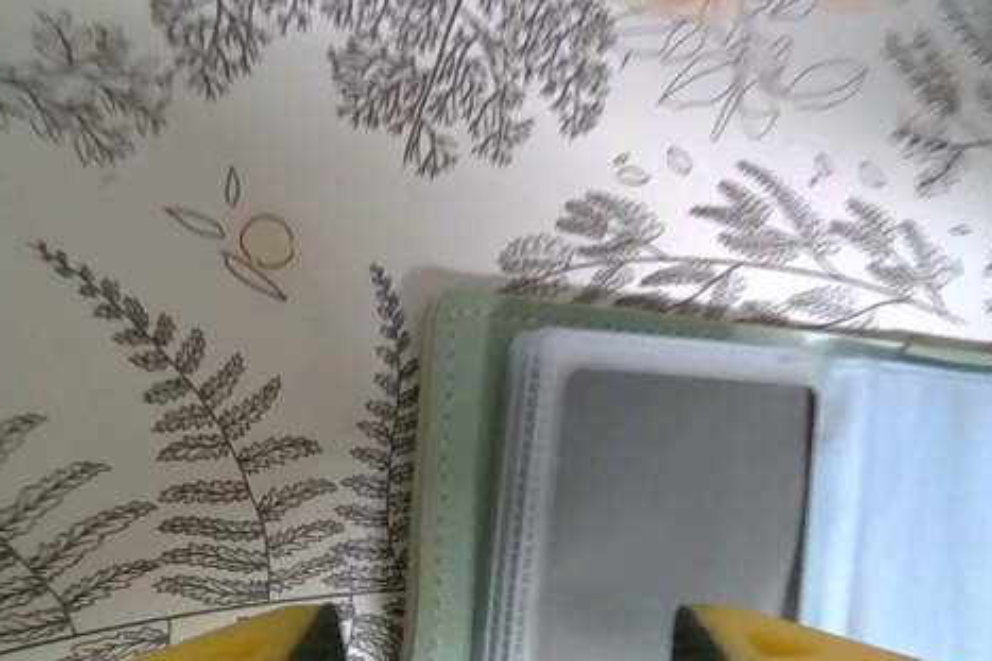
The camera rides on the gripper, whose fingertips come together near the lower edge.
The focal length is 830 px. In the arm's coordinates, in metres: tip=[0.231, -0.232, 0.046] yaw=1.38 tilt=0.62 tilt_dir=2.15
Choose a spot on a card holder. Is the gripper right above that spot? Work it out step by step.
Card holder: at (449, 468)
Where the gripper would land: (413, 569)
Offset right in the image ≈ 0.007 m
Offset up in the image ≈ 0.013 m
Image right, in the arm's axes = (cos(yaw), sin(yaw)) = (cos(1.38), sin(1.38)) = (0.190, 0.982)
Image up, in the arm's axes = (-sin(yaw), cos(yaw)) = (-0.982, 0.190)
Move = offset right · image right + offset up · image up = 0.007 · (0.190, 0.982) + 0.013 · (-0.982, 0.190) = (-0.011, 0.009) m
Goal = tip + move = (0.231, -0.232) + (-0.011, 0.009) = (0.220, -0.223) m
Distance to move = √((-0.011)² + 0.009²) = 0.014 m
Lined up (within 0.02 m)? 0.014 < 0.02, so yes
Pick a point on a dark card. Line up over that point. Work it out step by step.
Dark card: at (685, 532)
Where the gripper would land: (413, 569)
Offset right in the image ≈ 0.045 m
Offset up in the image ≈ 0.000 m
Image right, in the arm's axes = (cos(yaw), sin(yaw)) = (cos(1.38), sin(1.38)) = (0.190, 0.982)
Image up, in the arm's axes = (-sin(yaw), cos(yaw)) = (-0.982, 0.190)
Move = offset right · image right + offset up · image up = 0.045 · (0.190, 0.982) + 0.000 · (-0.982, 0.190) = (0.009, 0.044) m
Goal = tip + move = (0.231, -0.232) + (0.009, 0.044) = (0.240, -0.188) m
Distance to move = √(0.009² + 0.044²) = 0.045 m
Lined up already (within 0.02 m)? 0.045 ≥ 0.02, so no
